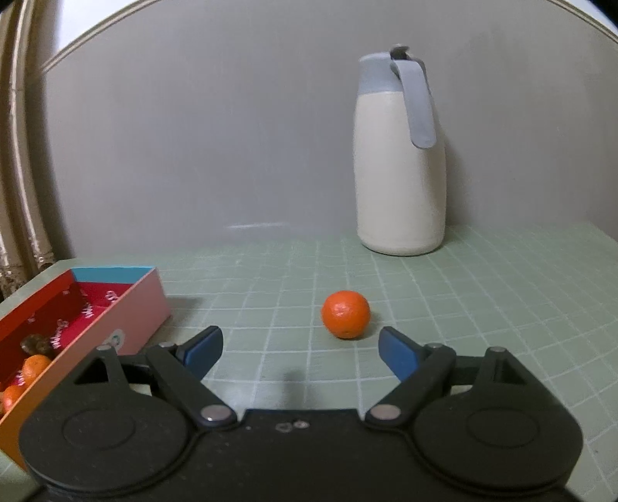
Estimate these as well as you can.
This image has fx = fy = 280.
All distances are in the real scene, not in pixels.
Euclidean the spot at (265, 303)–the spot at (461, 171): 16 in
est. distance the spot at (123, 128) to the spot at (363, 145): 19 in
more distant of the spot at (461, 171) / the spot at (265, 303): the spot at (461, 171)
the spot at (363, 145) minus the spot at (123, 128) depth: -5 in
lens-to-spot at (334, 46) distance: 15 in
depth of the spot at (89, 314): 12 in
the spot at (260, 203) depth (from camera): 20 in
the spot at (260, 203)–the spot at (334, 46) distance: 12 in
